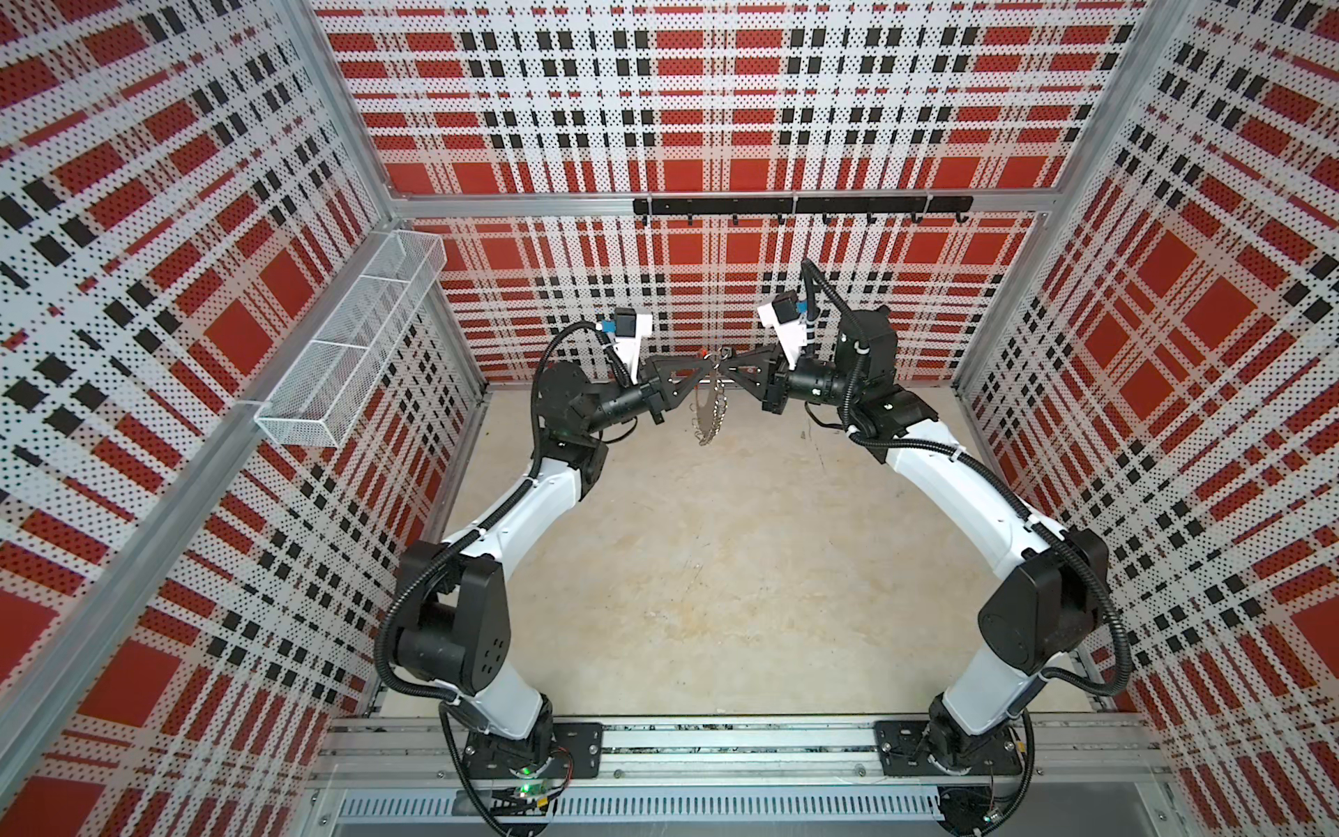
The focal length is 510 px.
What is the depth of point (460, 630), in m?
0.454
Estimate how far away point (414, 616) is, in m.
0.463
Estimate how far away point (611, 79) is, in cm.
78.7
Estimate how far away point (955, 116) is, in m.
0.832
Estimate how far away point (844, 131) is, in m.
0.848
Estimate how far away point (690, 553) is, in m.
0.964
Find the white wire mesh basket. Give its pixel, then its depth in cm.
(318, 403), 69.8 cm
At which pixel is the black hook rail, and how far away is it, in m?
(918, 206), 0.910 m
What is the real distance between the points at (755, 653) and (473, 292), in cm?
91.7
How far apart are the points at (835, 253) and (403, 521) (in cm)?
99.9
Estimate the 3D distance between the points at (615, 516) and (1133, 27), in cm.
113.1
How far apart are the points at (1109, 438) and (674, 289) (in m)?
0.834
